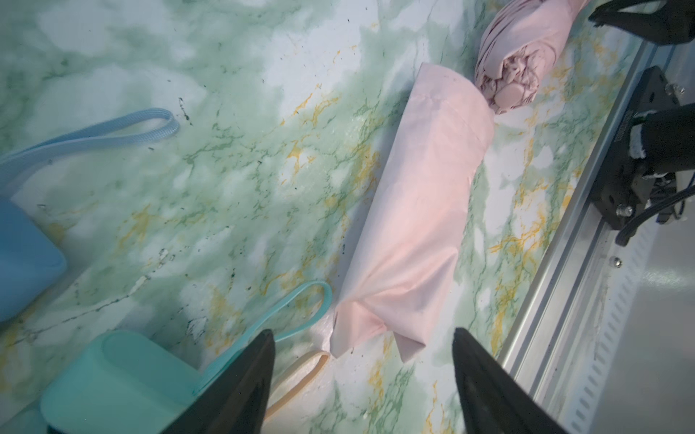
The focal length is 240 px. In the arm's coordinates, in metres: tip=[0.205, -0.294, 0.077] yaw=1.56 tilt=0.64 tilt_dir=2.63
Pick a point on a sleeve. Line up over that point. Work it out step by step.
Sleeve: pixel (420, 210)
Spot straight below the gripper: (335, 311)
Error right in the picture: about 0.049 m
Error up in the picture: about 0.051 m
Picture right, in the arm's axes = (cos(yaw), sin(yaw)) = (cos(1.56), sin(1.56)) = (0.011, 1.000)
Picture up, in the arm's axes = (-sin(yaw), cos(yaw)) = (-1.000, 0.011)
Move = error right * picture right + error up * picture up = 0.049 * (0.011, 1.000) + 0.051 * (-1.000, 0.011) = (-0.050, 0.050) m
New position = tip + move = (0.205, -0.294) + (-0.050, 0.050) = (0.155, -0.244) m
Length of the move = sqrt((-0.050)^2 + 0.050^2) = 0.071 m
Lined up before moving (within 0.02 m)? 0.071 >= 0.02, so no
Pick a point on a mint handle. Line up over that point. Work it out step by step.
Mint handle: pixel (113, 378)
Spot straight below the gripper: (335, 311)
Error right in the picture: about -0.089 m
Error up in the picture: about -0.013 m
Picture right, in the arm's axes = (cos(yaw), sin(yaw)) = (cos(1.56), sin(1.56)) = (0.011, 1.000)
Picture up, in the arm's axes = (-sin(yaw), cos(yaw)) = (-1.000, 0.011)
Move = error right * picture right + error up * picture up = -0.089 * (0.011, 1.000) + (-0.013) * (-1.000, 0.011) = (0.012, -0.089) m
New position = tip + move = (0.205, -0.294) + (0.012, -0.089) = (0.217, -0.383) m
Length of the move = sqrt(0.012^2 + (-0.089)^2) = 0.090 m
Lined up before moving (within 0.02 m)? 0.090 >= 0.02, so no
